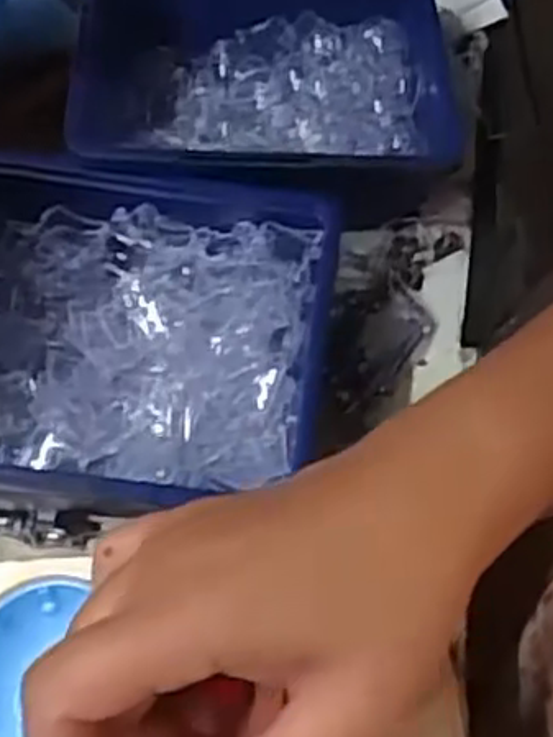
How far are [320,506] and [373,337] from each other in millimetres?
198

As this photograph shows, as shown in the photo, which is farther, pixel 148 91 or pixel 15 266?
pixel 148 91

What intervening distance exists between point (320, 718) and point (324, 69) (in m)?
0.34

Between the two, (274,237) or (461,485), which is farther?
(274,237)

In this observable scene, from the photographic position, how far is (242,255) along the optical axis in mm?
423

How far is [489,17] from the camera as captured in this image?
0.55 m

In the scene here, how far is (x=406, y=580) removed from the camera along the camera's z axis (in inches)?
10.00

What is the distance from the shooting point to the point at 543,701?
1.246 ft

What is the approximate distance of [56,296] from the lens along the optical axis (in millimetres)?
424

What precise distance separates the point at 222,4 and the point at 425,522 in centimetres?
34.0

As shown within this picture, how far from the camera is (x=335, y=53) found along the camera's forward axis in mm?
501

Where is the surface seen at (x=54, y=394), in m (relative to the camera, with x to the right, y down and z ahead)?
(-0.085, 0.010, 0.400)

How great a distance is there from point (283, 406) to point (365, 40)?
0.21 m

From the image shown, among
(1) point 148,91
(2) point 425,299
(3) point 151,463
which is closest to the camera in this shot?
(3) point 151,463

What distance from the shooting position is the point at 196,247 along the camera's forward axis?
0.43 meters

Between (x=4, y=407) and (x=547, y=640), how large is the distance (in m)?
0.23

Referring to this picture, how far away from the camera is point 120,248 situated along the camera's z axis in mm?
430

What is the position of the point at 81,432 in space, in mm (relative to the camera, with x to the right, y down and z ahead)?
(-74, 24, 394)

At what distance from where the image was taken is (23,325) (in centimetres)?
41.8

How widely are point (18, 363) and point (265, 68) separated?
205 mm

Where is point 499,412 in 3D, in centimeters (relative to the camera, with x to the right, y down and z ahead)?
(6.4, 1.3, 29.2)

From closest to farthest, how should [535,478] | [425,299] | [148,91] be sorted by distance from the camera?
[535,478] → [425,299] → [148,91]
